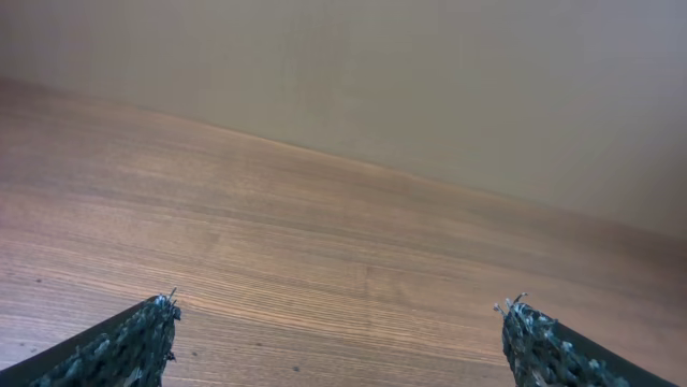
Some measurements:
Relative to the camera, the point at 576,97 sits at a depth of 58 centimeters.
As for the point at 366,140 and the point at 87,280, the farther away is the point at 366,140.
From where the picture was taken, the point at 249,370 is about 25 centimeters away.
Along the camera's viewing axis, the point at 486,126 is 61 centimeters out.
